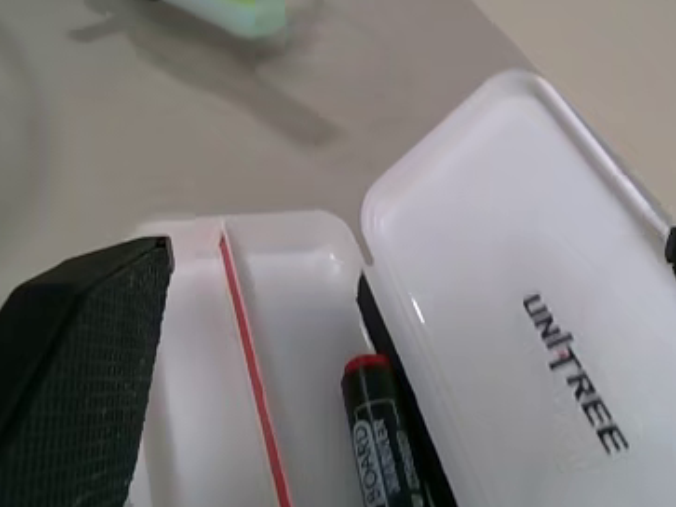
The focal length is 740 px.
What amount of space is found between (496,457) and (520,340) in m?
0.04

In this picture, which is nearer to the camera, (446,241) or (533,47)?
(446,241)

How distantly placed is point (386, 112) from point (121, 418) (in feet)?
1.07

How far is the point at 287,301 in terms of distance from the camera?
0.28 meters

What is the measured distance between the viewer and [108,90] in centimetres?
36.3

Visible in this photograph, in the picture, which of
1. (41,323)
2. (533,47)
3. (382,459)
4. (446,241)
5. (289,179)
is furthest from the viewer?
(533,47)

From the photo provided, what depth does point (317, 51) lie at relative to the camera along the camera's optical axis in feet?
1.40

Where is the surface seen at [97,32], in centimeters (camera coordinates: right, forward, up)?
(-13.1, 40.0, 12.1)

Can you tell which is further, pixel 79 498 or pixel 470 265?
pixel 470 265

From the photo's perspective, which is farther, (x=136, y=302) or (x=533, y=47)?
(x=533, y=47)

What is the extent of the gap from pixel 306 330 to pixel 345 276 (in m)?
0.03

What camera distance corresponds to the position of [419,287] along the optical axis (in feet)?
0.89

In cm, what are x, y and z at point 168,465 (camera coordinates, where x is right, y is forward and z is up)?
(-5.1, 22.9, -6.4)

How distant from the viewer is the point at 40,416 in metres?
0.06

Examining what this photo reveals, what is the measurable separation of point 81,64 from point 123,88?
0.03 metres

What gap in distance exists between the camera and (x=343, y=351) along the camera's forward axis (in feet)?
0.88

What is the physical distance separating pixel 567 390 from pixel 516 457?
2.6cm

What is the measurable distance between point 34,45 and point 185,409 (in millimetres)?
238

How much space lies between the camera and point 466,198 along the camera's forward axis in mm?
267

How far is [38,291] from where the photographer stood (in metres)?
0.08

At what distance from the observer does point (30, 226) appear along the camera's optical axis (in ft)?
0.96

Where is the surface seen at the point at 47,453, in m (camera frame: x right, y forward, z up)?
(-0.025, 0.066, -0.017)

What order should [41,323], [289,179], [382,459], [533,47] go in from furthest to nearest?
1. [533,47]
2. [289,179]
3. [382,459]
4. [41,323]
